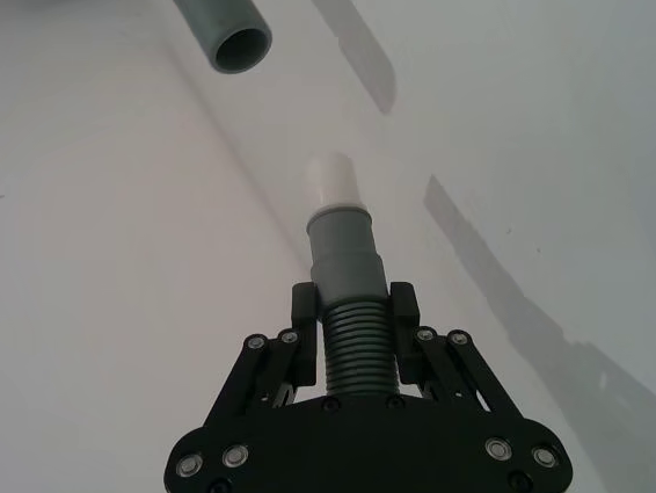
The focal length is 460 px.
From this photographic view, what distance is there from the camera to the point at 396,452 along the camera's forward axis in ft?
0.29

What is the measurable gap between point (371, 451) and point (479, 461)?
0.067 ft

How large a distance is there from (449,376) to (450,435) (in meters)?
0.03

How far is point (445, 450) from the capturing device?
3.47 inches

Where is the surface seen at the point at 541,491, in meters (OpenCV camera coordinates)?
(0.039, 0.045, 0.082)

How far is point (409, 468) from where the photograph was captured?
8.5 centimetres

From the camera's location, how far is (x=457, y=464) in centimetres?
8.5

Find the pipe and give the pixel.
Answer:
[344,274]

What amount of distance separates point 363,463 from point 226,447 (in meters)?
0.03

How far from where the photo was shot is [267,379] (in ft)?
0.39

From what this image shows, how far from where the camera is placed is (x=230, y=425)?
0.10 metres

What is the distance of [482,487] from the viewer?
0.268ft

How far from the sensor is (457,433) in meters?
0.09

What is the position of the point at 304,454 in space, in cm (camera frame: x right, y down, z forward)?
(-0.5, 4.0, 8.9)
